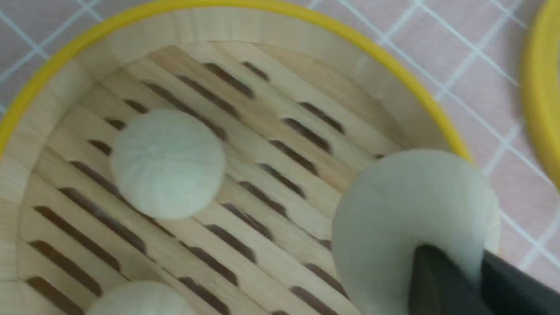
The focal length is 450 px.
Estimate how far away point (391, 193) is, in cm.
11.0
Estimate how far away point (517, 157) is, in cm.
27.7
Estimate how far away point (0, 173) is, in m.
0.206
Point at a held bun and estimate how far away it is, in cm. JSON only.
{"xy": [404, 216], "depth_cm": 10.7}
